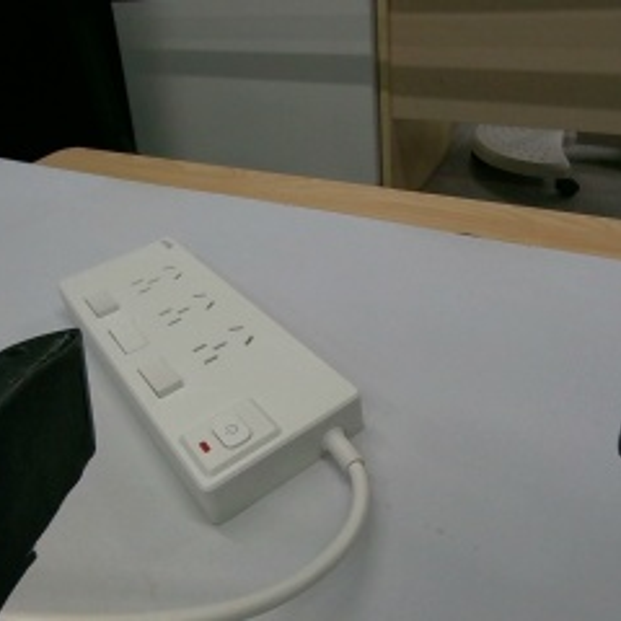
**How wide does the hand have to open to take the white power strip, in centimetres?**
8.5 centimeters

